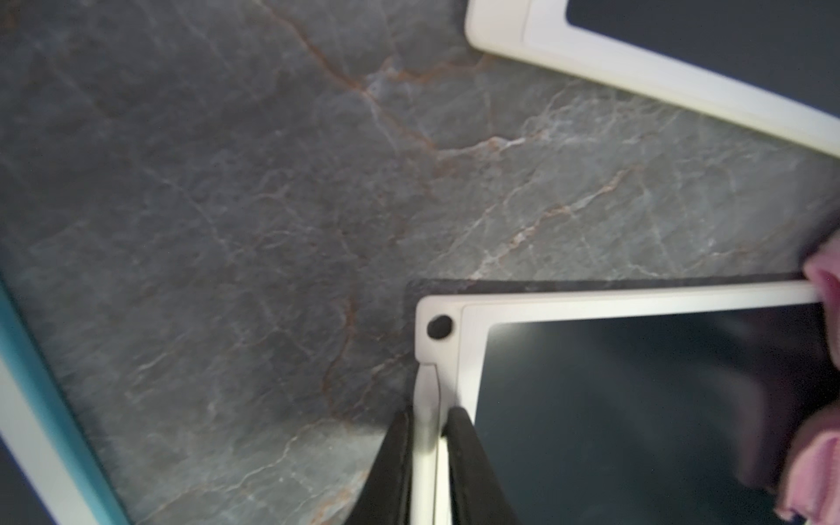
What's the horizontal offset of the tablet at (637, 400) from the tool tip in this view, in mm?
77 mm right
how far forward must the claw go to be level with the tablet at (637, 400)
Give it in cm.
1.0 cm
